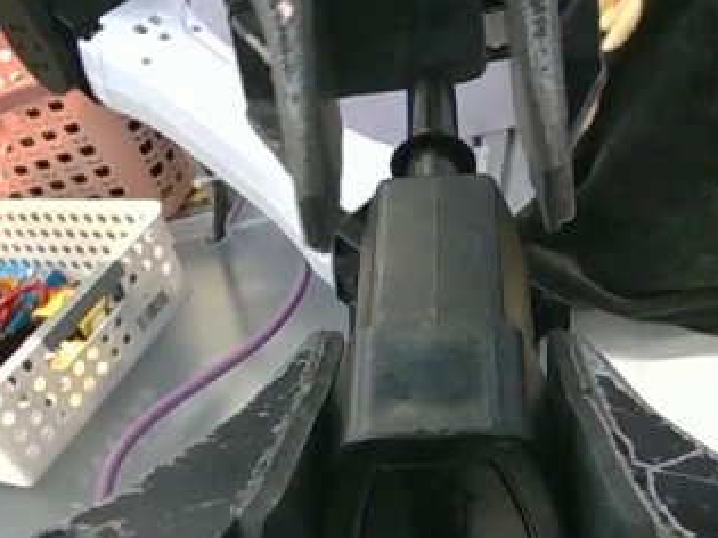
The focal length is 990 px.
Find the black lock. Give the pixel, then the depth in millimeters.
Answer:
[436, 372], 108 millimeters

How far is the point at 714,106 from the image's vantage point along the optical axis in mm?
471

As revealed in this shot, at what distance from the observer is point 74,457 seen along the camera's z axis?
2.205 feet

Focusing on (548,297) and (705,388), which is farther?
(548,297)

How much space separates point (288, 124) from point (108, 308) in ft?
1.763

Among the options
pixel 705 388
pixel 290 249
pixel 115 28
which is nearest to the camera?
pixel 705 388

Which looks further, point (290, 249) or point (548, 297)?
point (290, 249)

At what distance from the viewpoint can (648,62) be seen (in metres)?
0.492

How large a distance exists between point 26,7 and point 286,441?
48.5 centimetres

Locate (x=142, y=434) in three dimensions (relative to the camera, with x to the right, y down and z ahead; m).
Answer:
(-0.137, 0.106, 0.658)

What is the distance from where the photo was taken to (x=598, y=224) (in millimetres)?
525

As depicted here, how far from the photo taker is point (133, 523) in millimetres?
81

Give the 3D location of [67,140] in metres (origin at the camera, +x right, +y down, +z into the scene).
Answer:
(-0.234, -0.106, 0.827)

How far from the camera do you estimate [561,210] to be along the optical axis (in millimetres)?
173

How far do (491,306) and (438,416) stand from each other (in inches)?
0.79

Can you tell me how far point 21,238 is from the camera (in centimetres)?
83.7

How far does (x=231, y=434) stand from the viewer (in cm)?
10.3

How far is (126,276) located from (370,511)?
62.1 cm
